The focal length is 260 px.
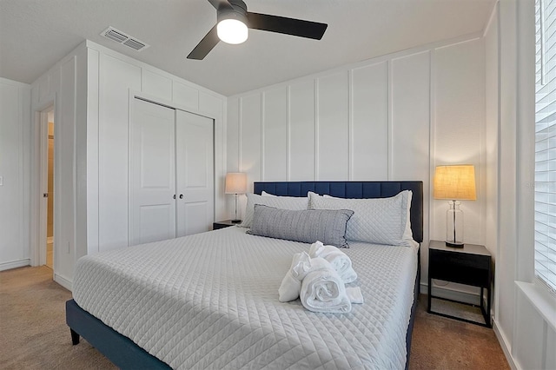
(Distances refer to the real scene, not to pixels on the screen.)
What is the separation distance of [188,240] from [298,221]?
3.20ft

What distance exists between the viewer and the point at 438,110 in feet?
8.09

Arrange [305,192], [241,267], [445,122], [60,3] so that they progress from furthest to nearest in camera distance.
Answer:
[305,192], [445,122], [60,3], [241,267]

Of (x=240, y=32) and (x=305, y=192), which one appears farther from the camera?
(x=305, y=192)

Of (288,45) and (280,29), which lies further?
(288,45)

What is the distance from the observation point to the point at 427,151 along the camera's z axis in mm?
2510

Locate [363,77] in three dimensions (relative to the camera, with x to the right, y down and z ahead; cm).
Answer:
(95, -119, 285)

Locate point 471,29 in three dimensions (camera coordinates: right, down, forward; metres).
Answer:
(1.70, -1.37, 2.25)

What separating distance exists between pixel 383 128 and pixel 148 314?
103 inches

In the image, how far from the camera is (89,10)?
206 cm

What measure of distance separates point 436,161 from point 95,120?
3.38 meters

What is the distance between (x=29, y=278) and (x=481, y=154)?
500 centimetres

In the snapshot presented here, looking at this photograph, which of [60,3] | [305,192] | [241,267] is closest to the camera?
[241,267]

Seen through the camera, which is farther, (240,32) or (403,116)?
(403,116)

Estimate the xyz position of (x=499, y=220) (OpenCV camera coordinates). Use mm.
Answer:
(1584, 252, 1836)

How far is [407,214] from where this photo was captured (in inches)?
87.9

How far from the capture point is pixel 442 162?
2.44 m

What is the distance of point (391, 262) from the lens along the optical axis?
1.62m

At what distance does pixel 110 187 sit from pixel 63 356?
1.54m

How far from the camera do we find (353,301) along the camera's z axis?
1.05m

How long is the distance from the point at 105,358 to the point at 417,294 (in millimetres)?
2454

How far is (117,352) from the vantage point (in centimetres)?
133

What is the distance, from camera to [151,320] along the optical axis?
3.96ft
